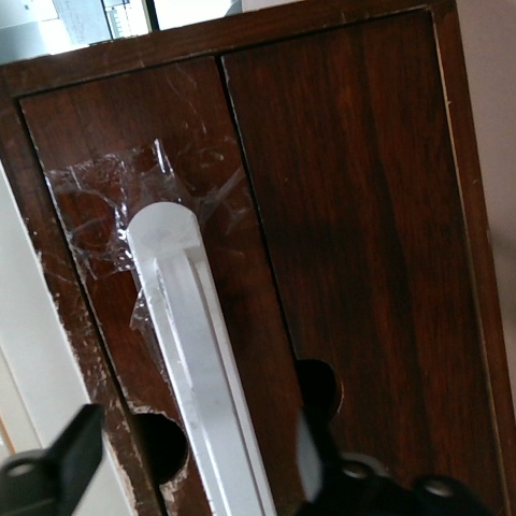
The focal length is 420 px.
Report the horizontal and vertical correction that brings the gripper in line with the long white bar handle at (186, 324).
Left: 4 millimetres, up: 26 millimetres.
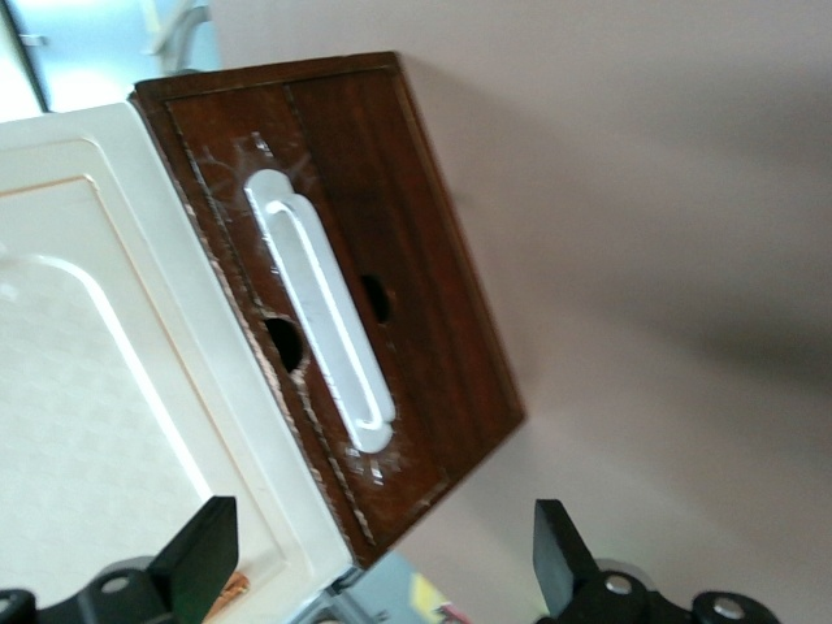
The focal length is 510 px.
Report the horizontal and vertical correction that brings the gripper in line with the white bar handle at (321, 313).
Left: 53 millimetres, up: 26 millimetres.
